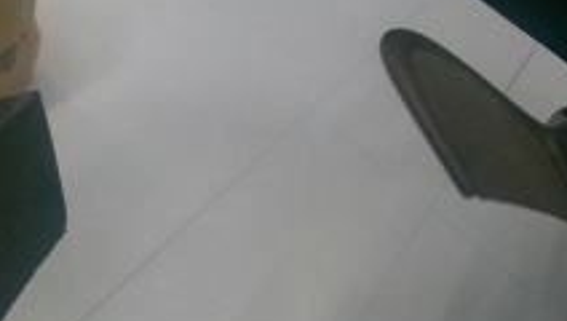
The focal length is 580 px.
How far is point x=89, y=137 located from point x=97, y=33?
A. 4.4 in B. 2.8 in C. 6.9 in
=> B. 2.8 in
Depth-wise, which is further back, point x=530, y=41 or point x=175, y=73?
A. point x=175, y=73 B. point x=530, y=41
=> B. point x=530, y=41
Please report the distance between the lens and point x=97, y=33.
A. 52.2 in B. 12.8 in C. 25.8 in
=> B. 12.8 in
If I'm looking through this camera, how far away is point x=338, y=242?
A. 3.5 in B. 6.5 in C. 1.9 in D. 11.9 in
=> D. 11.9 in
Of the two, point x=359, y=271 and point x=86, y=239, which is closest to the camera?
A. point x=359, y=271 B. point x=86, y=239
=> B. point x=86, y=239
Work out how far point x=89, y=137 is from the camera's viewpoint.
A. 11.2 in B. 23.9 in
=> A. 11.2 in
